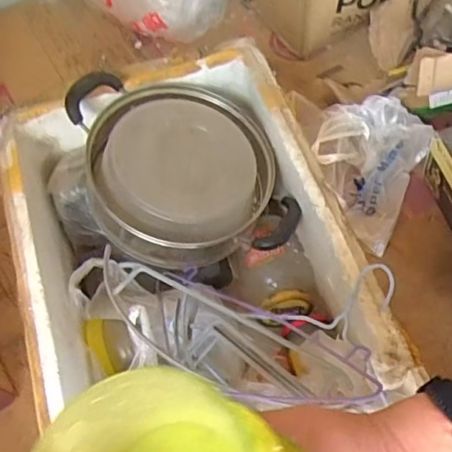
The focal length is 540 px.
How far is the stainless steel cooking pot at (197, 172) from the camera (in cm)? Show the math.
Edges: (91, 207), (300, 207)
True span ≈ 28.4 cm
Span in the image = 300 - 91 = 209 px
Depth = focal length × true span / span in the image = 540 × 28.4 / 209 = 73.4 cm
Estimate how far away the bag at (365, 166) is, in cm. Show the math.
Edges: (372, 96), (379, 257)
True span ≈ 27.2 cm
Span in the image = √((379 - 372)² + (257 - 96)²) = 161 px
Depth = focal length × true span / span in the image = 540 × 27.2 / 161 = 91.2 cm
